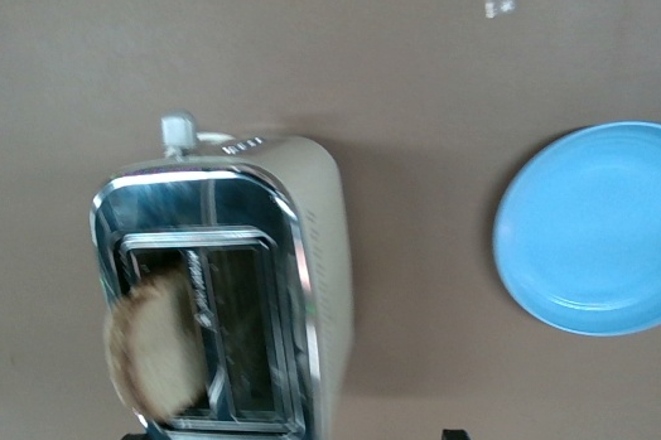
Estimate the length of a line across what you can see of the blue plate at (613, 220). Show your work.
Real size ≈ 19.9 cm
Edge pixels: (611, 124), (611, 334)
Size in pixels = 334 − 124 = 210 px
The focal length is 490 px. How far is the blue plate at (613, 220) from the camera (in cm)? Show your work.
Depth = focal length × real size / size in pixels = 490 × 19.9 / 210 = 46.4 cm
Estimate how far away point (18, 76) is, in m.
0.49
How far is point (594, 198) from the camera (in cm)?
43.7
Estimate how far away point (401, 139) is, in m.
0.46
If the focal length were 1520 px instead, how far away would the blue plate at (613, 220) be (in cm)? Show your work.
Depth = focal length × real size / size in pixels = 1520 × 19.9 / 210 = 144.0 cm
